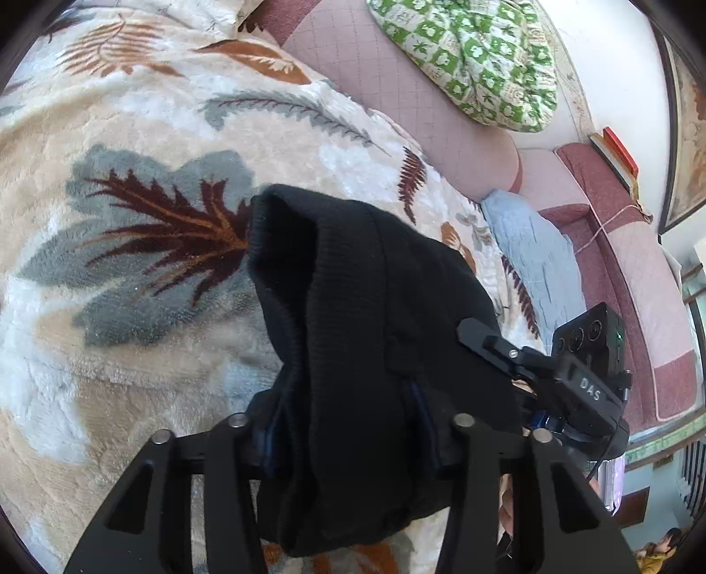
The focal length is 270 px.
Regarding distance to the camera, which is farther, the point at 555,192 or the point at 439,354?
the point at 555,192

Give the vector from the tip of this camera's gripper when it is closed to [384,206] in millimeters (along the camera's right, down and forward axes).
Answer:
(34, -127, 136)

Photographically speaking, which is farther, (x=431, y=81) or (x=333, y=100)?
(x=431, y=81)

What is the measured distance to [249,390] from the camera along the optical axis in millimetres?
109

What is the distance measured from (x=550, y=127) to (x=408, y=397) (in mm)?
1087

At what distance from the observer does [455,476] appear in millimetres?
63

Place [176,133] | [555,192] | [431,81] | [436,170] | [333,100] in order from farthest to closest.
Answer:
[555,192] > [436,170] > [431,81] > [333,100] > [176,133]

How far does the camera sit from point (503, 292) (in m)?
0.459

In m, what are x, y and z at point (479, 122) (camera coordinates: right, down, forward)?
(0.266, -0.363, 0.435)

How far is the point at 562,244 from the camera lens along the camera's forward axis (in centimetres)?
59.9

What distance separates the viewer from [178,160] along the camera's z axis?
0.122m

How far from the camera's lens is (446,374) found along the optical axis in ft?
0.414

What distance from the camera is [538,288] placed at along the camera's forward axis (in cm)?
45.4

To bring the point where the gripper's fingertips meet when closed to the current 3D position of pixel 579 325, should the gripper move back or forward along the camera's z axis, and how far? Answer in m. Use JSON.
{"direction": "forward", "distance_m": 0.048}

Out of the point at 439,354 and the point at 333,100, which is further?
the point at 333,100

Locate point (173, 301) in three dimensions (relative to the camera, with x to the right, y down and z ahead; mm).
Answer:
(-76, 2, 98)

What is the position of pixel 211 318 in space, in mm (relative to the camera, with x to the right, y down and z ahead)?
(-62, 9, 109)

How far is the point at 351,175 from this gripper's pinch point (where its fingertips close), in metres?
0.191

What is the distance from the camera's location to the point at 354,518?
0.233ft

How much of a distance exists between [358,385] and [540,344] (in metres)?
0.435

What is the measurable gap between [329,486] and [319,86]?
0.419 metres

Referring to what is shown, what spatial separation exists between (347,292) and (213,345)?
64mm

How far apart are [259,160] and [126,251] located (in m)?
0.117

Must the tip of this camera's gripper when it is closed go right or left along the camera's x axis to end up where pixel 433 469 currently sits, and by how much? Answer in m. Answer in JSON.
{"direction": "right", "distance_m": 0.024}

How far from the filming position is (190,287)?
0.351ft

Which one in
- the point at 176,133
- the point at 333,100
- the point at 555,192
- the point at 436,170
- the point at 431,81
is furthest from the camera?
the point at 555,192

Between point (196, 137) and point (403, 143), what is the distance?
0.375 metres
